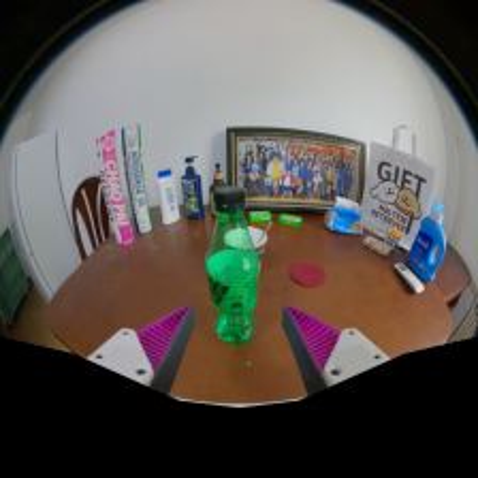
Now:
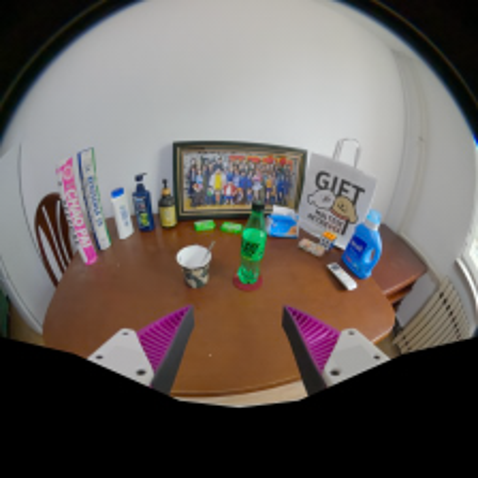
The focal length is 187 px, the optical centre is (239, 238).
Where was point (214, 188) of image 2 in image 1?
[271, 178]
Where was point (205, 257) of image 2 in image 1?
[260, 240]
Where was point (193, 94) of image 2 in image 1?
[244, 82]
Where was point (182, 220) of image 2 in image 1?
hidden
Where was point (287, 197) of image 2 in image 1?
[348, 192]
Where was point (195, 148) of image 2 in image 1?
[250, 134]
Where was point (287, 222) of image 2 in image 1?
[350, 217]
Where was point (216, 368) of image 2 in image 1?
[254, 381]
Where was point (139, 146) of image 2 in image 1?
[190, 132]
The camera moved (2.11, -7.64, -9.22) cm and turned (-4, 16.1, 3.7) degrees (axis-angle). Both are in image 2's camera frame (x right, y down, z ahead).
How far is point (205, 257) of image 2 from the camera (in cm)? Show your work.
Same point in image 1: (260, 240)
Lens distortion: small
Corrected for the turn = (260, 240) rotated by (4, -16.1, -3.7) degrees = (207, 227)
Disparity in y = 227 - 257 = -30 px
Pixels from centre = 227 - 238 = -11 px
Depth = (focal length * move down - pixels from centre * move ahead) / disparity = (187 * (-7.64) - (-11) * (-9.22)) / (-30) = (-1428.68 - 101.42) / (-30) = -1530.1 / (-30) = 51.0 cm
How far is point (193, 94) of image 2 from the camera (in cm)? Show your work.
Same point in image 1: (244, 82)
Lens distortion: too large to triangulate
Estimated depth: about 60.2 cm
